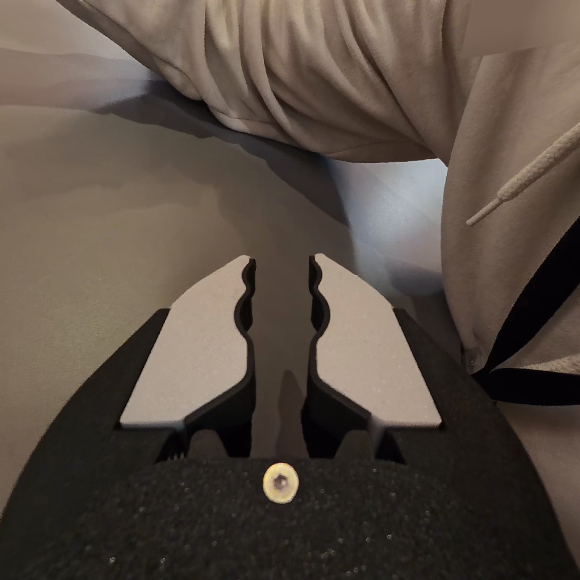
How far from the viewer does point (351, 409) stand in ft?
0.22

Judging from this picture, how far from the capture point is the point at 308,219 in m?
0.28

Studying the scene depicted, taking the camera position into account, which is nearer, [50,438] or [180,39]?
[50,438]

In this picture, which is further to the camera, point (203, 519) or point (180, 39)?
point (180, 39)

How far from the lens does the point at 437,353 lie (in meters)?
0.08

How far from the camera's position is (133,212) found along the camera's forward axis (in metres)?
0.21

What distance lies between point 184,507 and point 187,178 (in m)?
0.25

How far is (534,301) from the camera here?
7.45 inches

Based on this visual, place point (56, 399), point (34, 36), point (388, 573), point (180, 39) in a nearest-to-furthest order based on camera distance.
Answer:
point (388, 573), point (56, 399), point (180, 39), point (34, 36)

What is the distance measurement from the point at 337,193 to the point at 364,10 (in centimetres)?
15.3

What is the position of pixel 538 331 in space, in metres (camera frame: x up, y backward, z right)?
(-0.027, -0.199, 0.165)

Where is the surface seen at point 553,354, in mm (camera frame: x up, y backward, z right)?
(-41, -193, 169)

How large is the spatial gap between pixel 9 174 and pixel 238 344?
0.22 m

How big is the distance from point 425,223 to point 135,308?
0.35 metres

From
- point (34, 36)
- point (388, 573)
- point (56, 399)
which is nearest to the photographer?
point (388, 573)

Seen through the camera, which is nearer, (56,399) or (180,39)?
(56,399)

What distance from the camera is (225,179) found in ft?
0.87

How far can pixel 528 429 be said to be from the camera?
21.3cm

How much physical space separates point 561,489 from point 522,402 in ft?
0.16

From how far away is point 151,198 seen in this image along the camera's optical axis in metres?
0.22

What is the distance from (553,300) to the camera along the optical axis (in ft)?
0.60

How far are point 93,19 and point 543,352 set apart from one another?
412mm

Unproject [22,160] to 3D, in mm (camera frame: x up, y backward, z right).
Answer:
(89, -193, -184)
